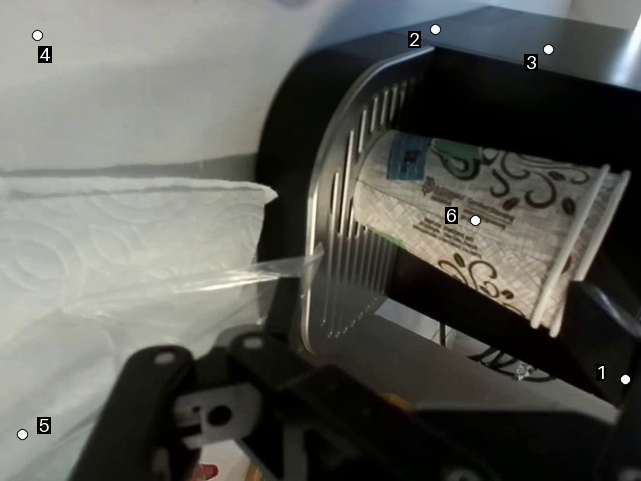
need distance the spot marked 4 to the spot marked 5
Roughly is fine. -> around 15 cm
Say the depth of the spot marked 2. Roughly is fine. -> around 34 cm
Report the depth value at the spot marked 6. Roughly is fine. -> around 23 cm
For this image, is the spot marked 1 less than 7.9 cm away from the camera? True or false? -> false
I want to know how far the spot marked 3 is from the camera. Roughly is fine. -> around 31 cm
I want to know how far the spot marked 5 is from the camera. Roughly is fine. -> around 20 cm
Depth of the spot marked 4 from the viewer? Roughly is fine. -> around 15 cm
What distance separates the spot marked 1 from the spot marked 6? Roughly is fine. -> around 12 cm
